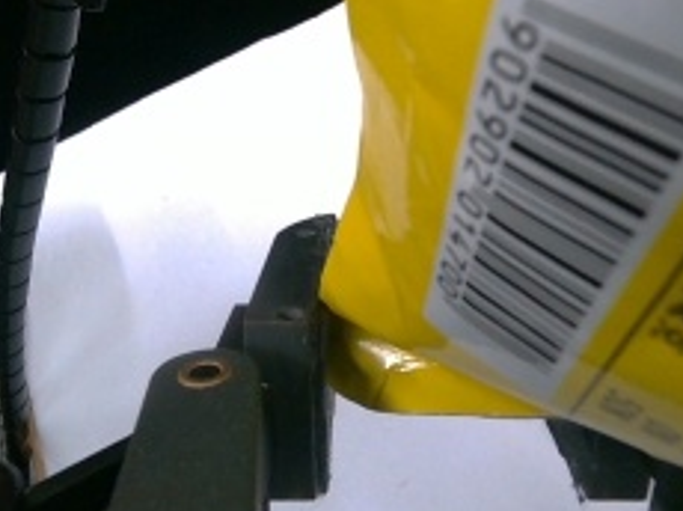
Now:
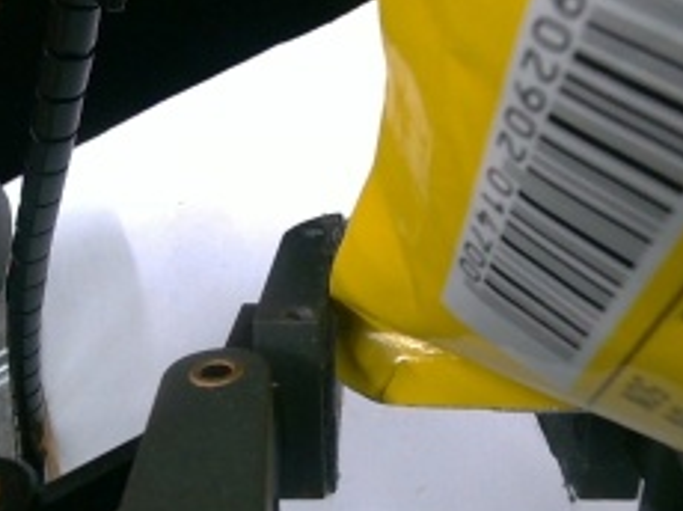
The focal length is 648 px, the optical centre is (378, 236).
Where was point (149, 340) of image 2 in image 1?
[136, 339]
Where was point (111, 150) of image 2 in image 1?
[95, 145]
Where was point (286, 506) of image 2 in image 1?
[276, 508]
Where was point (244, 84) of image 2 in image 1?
[232, 79]
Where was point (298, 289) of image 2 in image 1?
[289, 290]
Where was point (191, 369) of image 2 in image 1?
[180, 370]
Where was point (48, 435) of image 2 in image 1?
[34, 434]
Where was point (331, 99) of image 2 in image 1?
[319, 95]
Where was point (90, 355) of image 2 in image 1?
[76, 352]
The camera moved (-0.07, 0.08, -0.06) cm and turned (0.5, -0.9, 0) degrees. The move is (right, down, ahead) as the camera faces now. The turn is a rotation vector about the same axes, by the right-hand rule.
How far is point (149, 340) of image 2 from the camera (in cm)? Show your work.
Same point in image 1: (136, 339)
Lens distortion: small
With the camera's turn undone = (136, 339) rotated by (-0.5, 0.9, 0) degrees = (147, 344)
Disparity in y = 344 - 340 = 4 px, too small to triangulate
Depth: about 26.9 cm
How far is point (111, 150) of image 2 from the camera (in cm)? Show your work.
Same point in image 1: (95, 145)
Lens distortion: small
With the camera's turn undone = (95, 145) rotated by (-0.5, 0.9, 0) degrees = (107, 151)
Disparity in x = 107 - 111 = -4 px, too small to triangulate
Depth: about 36.5 cm
